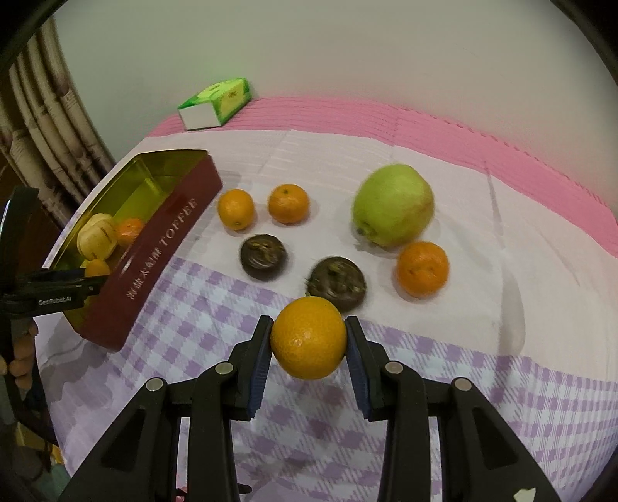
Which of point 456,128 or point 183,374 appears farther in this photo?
point 456,128

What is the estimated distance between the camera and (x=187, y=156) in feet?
0.81

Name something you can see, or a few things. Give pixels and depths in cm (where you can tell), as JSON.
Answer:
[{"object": "curtain", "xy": [42, 116]}, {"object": "orange", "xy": [308, 343], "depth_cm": 9.5}, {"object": "checked cloth", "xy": [482, 385]}, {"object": "green pear", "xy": [392, 204], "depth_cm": 15.6}]

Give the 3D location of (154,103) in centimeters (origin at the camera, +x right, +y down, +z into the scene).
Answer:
(-45.5, -47.2, 48.0)

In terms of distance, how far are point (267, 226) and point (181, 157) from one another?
0.16 meters

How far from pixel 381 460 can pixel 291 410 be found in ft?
0.24

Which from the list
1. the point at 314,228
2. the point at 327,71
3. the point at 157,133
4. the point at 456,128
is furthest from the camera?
the point at 157,133

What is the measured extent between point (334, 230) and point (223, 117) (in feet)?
1.10

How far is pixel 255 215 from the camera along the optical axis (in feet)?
0.76

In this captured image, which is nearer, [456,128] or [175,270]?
[175,270]

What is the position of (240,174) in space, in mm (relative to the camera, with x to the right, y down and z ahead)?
(-82, -109, 273)

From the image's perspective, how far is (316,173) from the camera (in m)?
0.26

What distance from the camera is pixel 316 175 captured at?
0.26 m

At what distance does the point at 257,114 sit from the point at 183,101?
296mm

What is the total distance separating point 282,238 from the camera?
21.2cm

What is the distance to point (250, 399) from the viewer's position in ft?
0.22

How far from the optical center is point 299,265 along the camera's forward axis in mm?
196

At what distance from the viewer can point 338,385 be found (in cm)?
14.4
